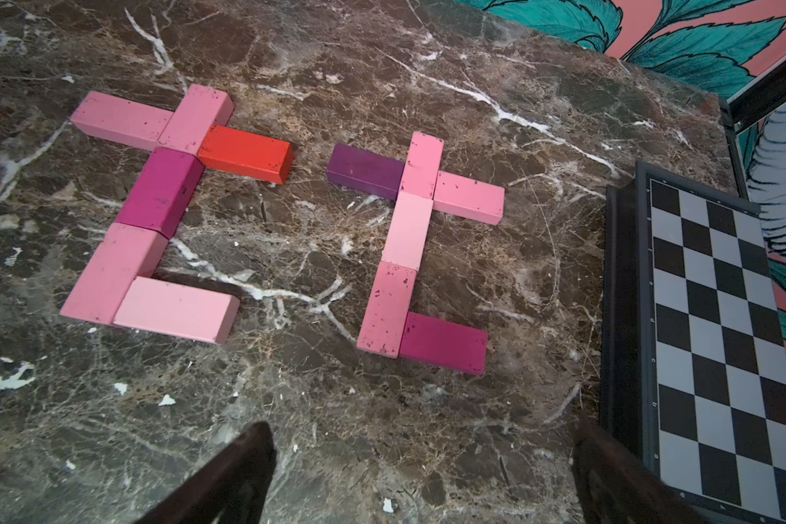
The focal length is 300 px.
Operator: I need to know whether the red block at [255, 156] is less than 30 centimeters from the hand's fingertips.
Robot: yes
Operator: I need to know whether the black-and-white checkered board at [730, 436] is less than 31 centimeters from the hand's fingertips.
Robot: yes
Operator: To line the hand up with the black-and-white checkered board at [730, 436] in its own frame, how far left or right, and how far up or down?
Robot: right by 20.7 centimeters, then down by 9.7 centimeters
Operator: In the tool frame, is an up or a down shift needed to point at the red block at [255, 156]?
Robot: up
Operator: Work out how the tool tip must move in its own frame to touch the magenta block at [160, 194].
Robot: left by 18.4 centimeters, then up by 3.6 centimeters, then forward by 14.3 centimeters
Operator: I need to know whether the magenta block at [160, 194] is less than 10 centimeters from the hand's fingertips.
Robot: no
